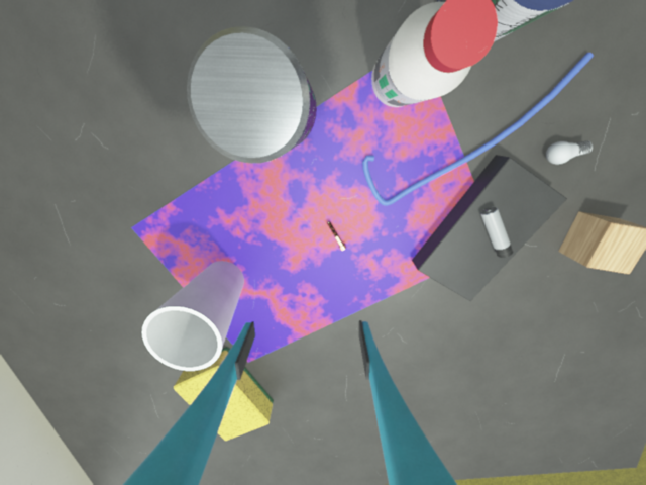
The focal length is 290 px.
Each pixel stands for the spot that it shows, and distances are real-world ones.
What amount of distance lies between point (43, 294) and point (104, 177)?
18.5 centimetres

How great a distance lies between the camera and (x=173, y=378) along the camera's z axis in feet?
1.332

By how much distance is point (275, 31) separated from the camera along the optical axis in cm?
25.3

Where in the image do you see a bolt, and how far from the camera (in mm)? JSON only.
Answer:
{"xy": [336, 236], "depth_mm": 314}

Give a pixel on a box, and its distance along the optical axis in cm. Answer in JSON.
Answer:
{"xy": [466, 232], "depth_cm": 28.8}

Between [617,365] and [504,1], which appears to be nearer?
[504,1]

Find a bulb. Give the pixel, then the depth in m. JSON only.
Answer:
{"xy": [566, 151], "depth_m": 0.265}

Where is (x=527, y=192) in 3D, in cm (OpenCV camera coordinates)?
(19.1, -4.7, 27.2)

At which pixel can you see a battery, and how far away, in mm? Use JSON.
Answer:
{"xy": [497, 231], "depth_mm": 272}

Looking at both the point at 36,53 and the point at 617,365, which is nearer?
the point at 36,53

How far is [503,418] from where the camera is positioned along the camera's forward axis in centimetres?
42.1

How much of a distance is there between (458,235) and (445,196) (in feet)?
0.143

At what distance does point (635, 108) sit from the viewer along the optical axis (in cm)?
26.9

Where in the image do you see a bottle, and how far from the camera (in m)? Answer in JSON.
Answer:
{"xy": [434, 51], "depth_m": 0.138}

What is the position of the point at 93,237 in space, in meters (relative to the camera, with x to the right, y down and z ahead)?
(-0.260, -0.005, 0.329)

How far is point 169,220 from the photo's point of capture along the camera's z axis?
1.043ft

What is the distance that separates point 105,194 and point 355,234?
10.67 inches

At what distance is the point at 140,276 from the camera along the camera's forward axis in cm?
34.6

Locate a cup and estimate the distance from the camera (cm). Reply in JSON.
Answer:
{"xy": [190, 331], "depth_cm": 28.8}

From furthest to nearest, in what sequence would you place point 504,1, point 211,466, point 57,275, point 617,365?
point 211,466
point 617,365
point 57,275
point 504,1

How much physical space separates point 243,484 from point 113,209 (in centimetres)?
48.7

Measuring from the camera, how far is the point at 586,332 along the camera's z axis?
0.362 m

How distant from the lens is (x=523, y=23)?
18.3cm
